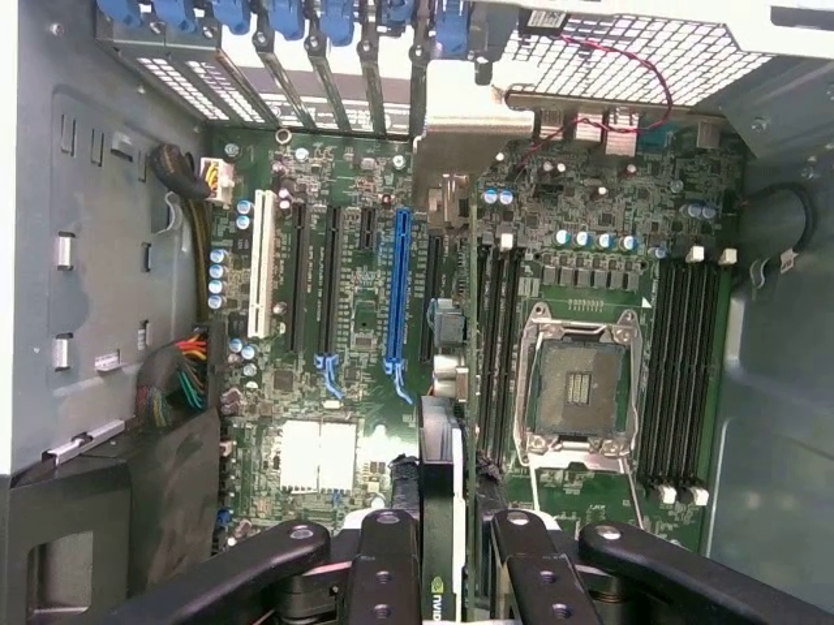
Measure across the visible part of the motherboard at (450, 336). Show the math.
Actual size ≈ 30.5 cm
Edge pixels: (229, 336), (721, 337)
Size in the image = √((721 − 229)² + (337 − 336)²) = 492 px
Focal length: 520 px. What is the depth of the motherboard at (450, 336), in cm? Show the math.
Depth = focal length × actual size ÷ size in the image = 520 × 30.5 ÷ 492 = 32.2 cm
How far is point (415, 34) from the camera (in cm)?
19.7
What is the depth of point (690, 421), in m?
0.322
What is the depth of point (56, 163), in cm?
18.3
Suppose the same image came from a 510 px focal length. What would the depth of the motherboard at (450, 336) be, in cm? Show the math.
Depth = focal length × actual size ÷ size in the image = 510 × 30.5 ÷ 492 = 31.6 cm
